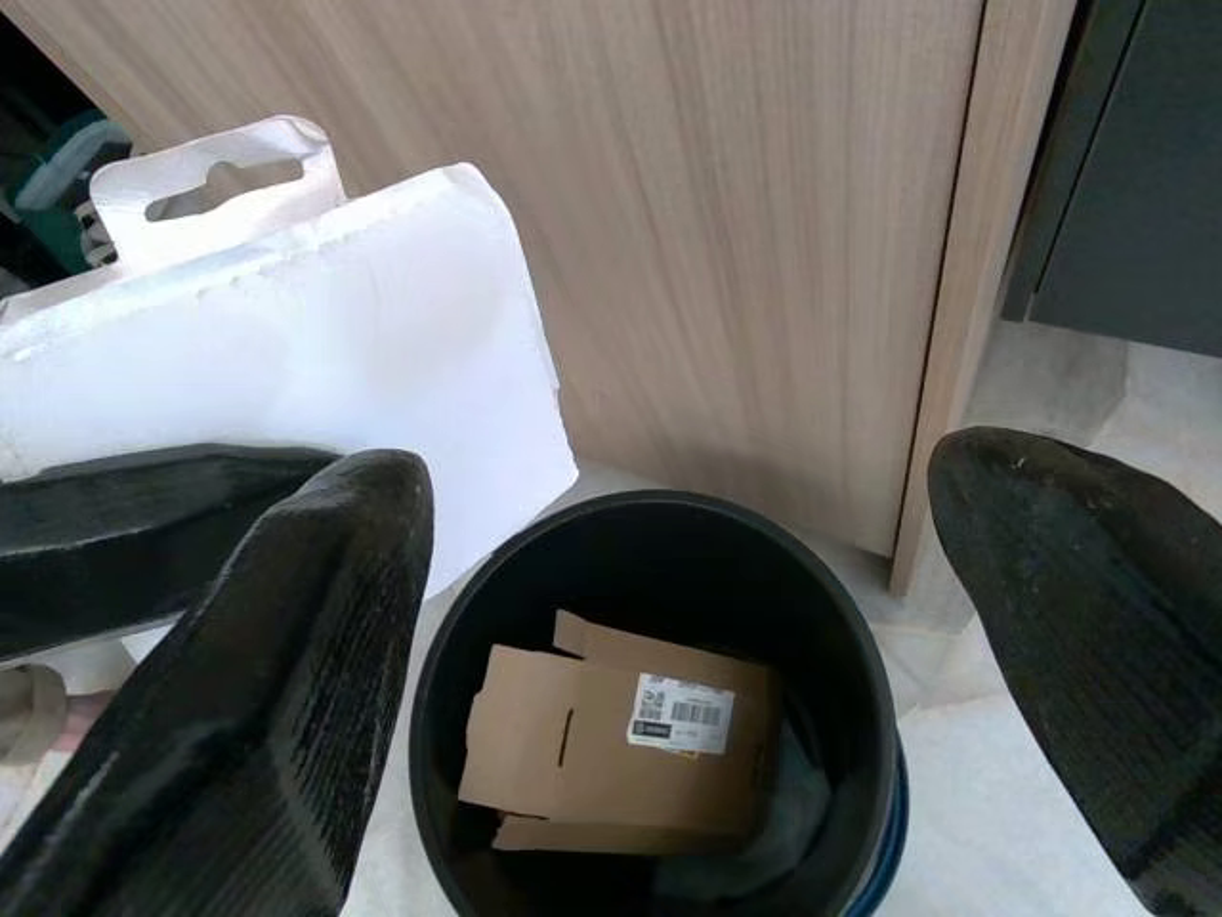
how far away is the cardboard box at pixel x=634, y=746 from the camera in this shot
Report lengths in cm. 57.2 centimetres
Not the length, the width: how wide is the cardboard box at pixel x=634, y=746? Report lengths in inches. 6.1 inches
